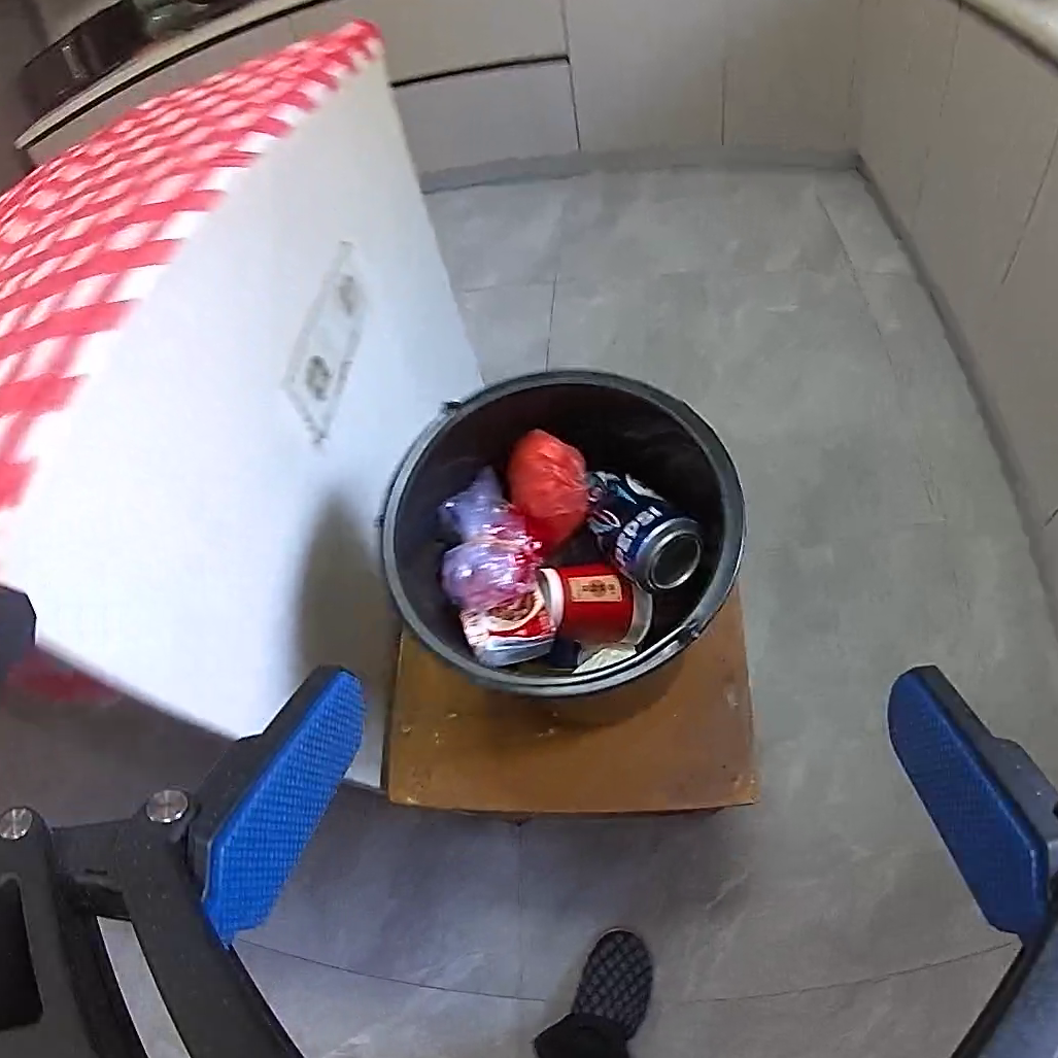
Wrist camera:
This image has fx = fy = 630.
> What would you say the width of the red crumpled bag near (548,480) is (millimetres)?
67
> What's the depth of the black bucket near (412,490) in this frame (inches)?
17.0
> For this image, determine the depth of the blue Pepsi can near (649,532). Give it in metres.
0.449
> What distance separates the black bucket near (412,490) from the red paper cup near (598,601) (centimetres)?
16.1
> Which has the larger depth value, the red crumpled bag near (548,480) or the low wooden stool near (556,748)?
low wooden stool
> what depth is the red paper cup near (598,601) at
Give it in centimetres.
47.6
